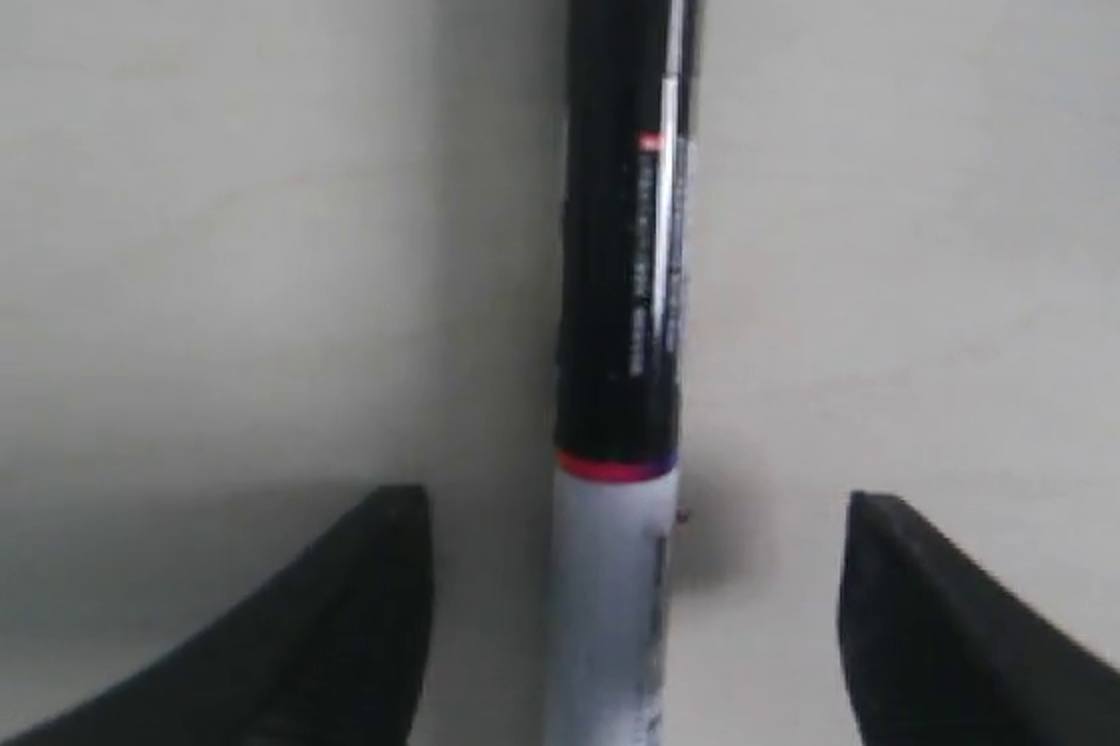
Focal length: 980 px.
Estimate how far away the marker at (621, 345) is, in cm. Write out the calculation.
Real span ≈ 1.4 cm
Endpoints: (559, 344), (681, 347)
Apparent span = √((681 - 559)² + (347 - 344)²) = 122 px
Distance = focal length · real span / apparent span = 980 · 1.4 / 122 = 11.2 cm
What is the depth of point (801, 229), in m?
0.121
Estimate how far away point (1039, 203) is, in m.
0.124
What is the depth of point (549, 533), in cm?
12.6
